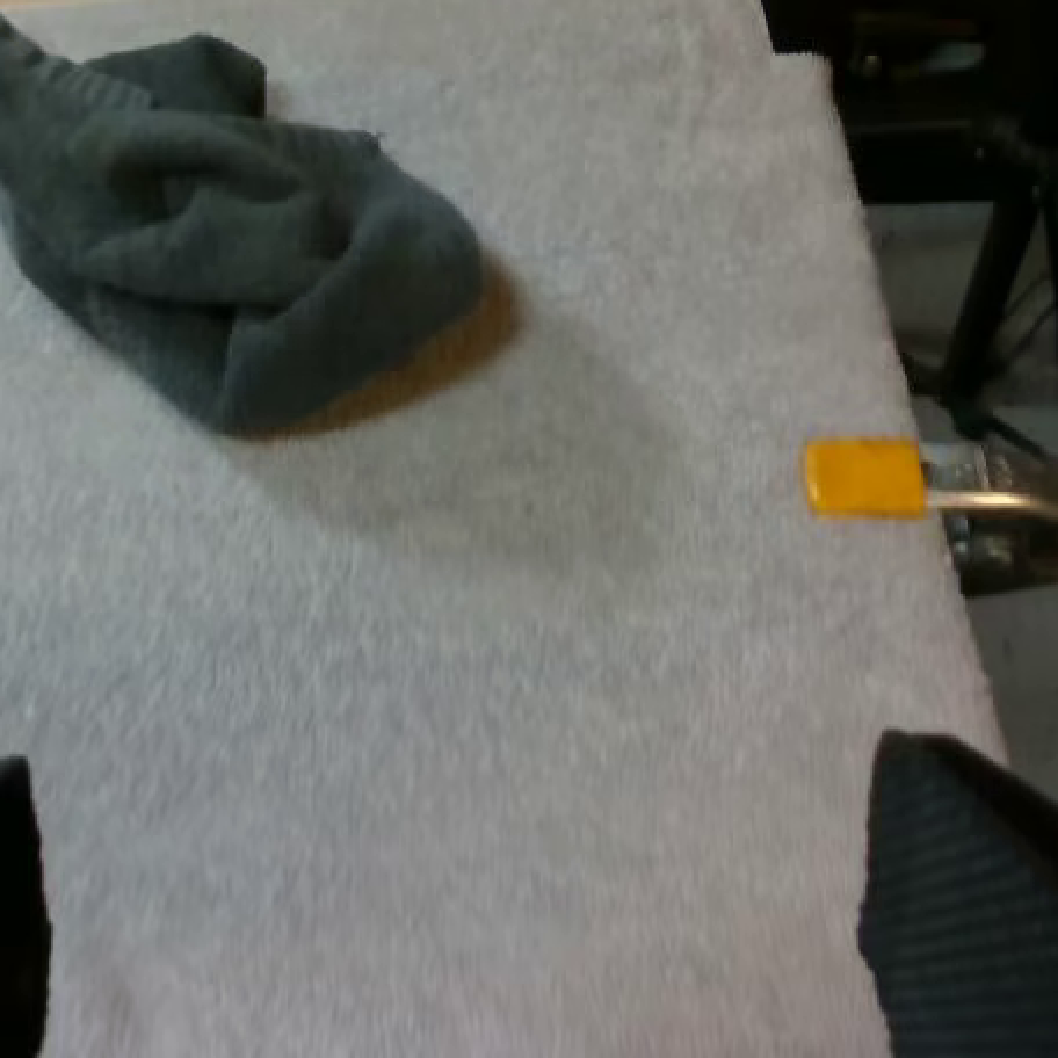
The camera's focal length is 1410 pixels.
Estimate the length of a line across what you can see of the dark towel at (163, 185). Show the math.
Actual size ≈ 11.9 cm
Opposite edges: (63, 307), (262, 66)
Size in pixels = sqrt((262 - 63)^2 + (307 - 66)^2) = 313 px
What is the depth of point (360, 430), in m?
0.469
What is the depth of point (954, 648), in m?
0.406
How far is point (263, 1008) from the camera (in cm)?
37.0
